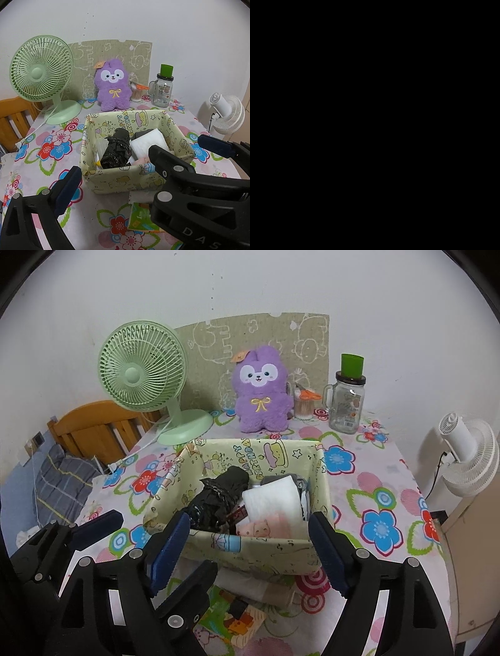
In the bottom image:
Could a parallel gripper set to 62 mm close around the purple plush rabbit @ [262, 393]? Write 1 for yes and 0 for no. 0
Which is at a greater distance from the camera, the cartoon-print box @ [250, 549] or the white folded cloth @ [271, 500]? The white folded cloth.
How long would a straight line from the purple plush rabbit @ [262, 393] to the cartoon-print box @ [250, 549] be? 349 mm.
